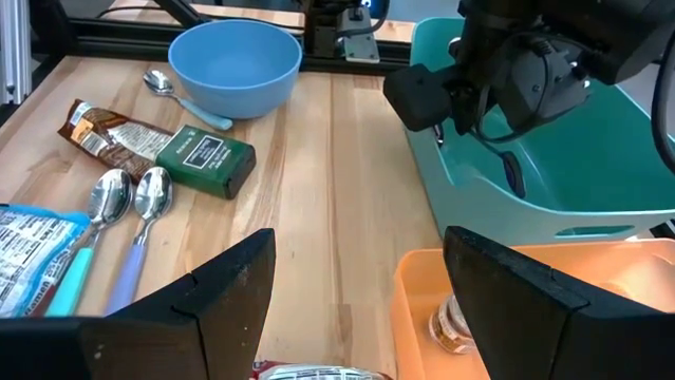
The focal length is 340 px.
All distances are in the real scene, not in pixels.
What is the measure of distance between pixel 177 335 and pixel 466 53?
1.016ft

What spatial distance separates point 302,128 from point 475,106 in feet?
0.668

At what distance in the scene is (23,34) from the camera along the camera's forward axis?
16.06 inches

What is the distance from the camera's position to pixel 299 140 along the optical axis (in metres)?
0.413

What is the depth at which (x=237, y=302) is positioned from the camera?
74mm

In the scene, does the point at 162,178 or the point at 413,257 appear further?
the point at 162,178

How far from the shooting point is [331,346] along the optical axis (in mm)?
272

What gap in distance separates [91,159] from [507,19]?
0.416 meters

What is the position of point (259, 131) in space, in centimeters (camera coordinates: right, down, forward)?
(-9.5, -7.1, 41.6)

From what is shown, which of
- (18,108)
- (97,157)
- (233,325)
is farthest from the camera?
(18,108)

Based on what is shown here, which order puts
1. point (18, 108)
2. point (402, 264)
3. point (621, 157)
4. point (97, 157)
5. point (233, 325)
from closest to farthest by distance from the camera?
point (233, 325) < point (402, 264) < point (621, 157) < point (97, 157) < point (18, 108)

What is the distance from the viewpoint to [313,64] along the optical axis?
499 millimetres

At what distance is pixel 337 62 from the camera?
1.633ft

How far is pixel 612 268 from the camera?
1.035 ft

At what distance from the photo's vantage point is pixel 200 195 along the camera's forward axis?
0.349m

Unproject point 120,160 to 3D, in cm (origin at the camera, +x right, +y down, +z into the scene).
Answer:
(-22.5, -3.0, 35.3)

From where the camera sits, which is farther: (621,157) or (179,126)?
(179,126)

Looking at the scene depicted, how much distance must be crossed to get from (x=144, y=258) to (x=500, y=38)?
34.6 cm

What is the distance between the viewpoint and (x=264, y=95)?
0.373 m

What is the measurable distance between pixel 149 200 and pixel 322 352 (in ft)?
0.687

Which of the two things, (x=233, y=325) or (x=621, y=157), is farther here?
(x=621, y=157)

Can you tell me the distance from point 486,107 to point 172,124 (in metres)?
0.348

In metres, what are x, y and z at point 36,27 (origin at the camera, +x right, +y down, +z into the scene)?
(-0.388, -0.209, 0.435)
